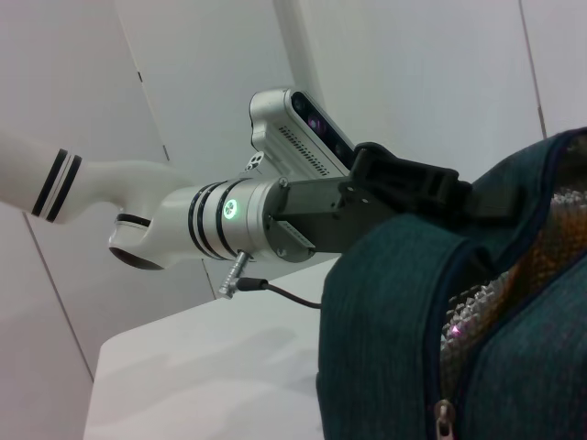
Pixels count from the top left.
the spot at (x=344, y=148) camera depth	16.4 in
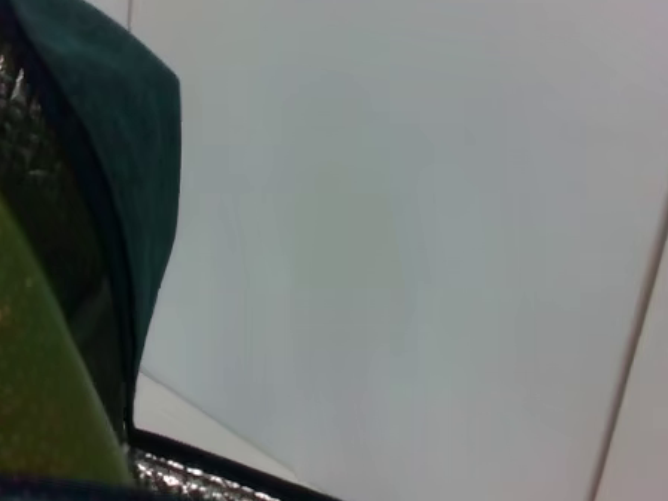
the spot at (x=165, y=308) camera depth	22.8 in
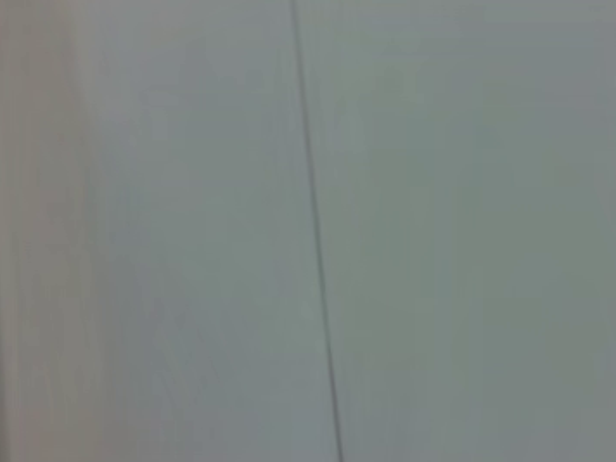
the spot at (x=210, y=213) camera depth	33.1 in
